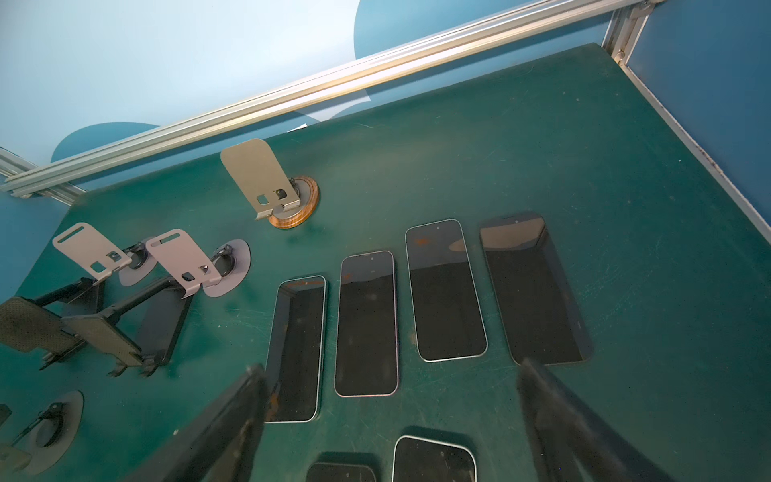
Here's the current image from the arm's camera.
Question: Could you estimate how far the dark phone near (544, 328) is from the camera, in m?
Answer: 0.261 m

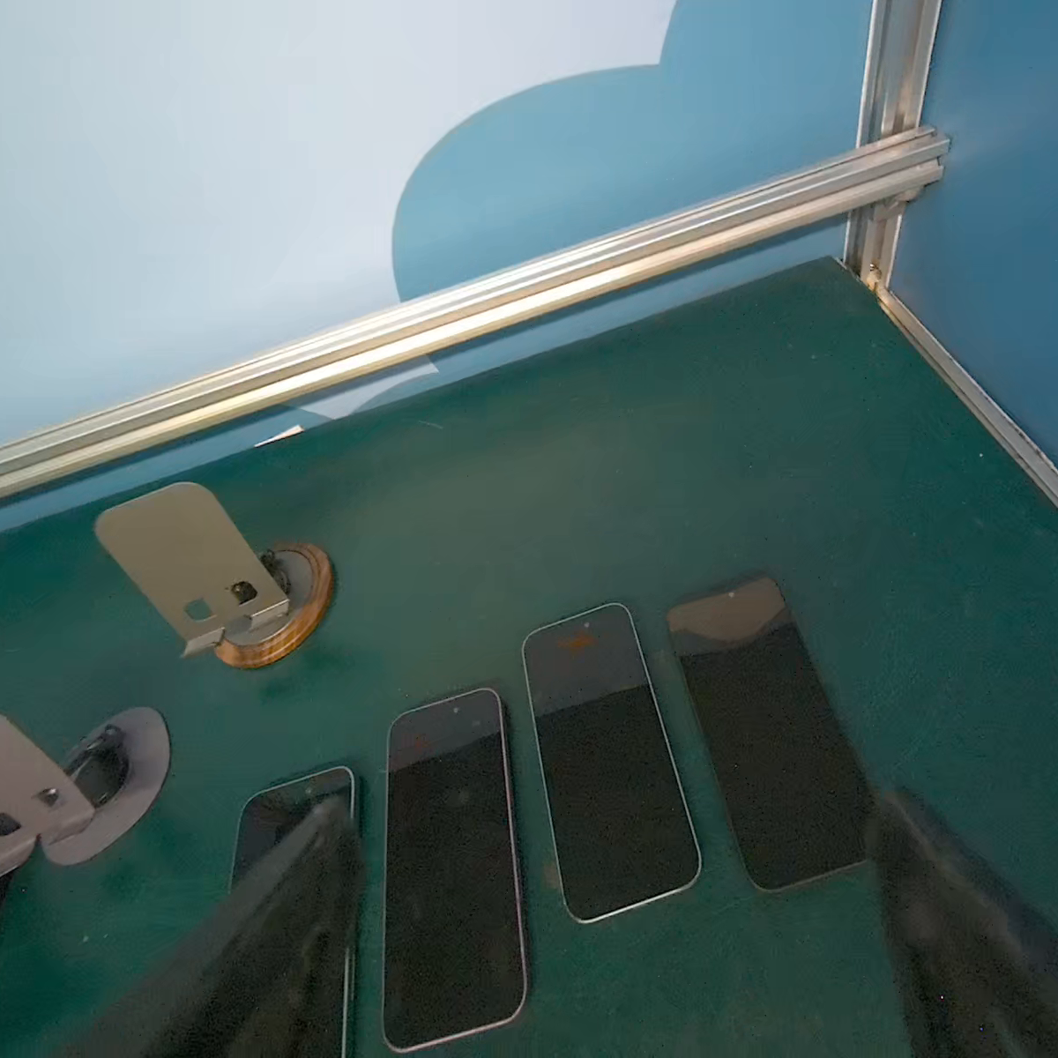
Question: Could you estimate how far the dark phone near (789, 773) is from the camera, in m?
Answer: 0.303 m

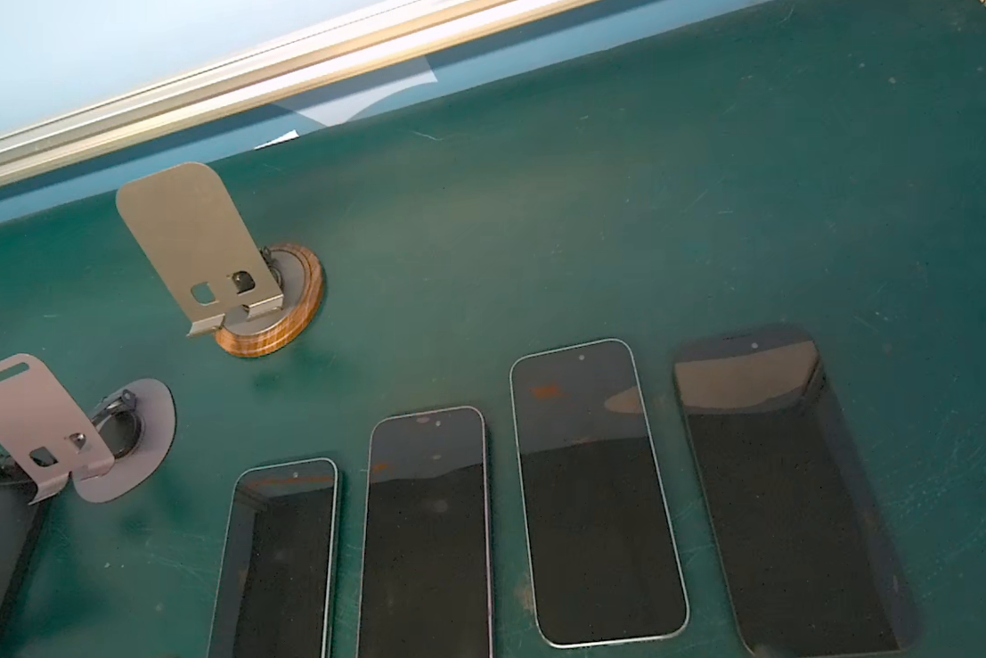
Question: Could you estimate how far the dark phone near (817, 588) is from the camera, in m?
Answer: 0.262 m

